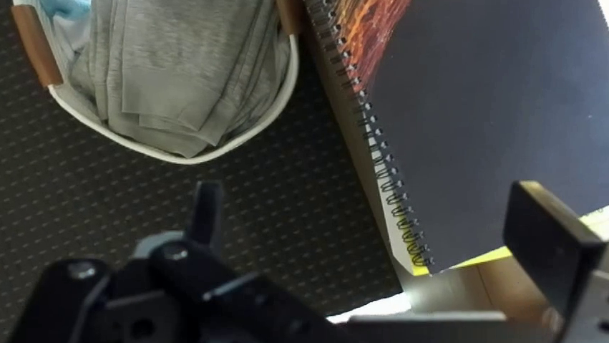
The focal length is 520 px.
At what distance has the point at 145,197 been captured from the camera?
1.03m

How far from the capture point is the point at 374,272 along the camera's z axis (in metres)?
1.05

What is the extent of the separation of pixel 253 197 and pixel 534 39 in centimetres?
76.9

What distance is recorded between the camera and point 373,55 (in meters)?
0.32

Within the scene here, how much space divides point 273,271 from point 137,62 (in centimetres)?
51.9

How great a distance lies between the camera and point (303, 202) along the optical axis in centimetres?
103.7

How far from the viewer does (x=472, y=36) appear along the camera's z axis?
12.46 inches

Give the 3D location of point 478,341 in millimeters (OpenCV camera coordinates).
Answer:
(30, 30, 95)

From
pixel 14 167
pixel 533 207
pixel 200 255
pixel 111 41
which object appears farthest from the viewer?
pixel 14 167

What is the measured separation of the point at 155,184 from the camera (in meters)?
1.03

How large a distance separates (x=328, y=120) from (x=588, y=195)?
711 mm

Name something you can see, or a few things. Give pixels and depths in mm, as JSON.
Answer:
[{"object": "yellow book", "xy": [489, 255], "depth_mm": 335}, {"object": "notebook", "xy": [503, 101], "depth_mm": 321}]

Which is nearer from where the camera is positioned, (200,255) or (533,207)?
(200,255)

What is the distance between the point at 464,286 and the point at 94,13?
0.59 m

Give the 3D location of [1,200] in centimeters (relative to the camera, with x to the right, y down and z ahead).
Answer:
(-61.5, 5.8, 103.0)

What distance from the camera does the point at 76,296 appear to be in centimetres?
9.7

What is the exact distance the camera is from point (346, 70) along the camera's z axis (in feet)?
1.05

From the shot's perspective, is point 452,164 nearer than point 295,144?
Yes
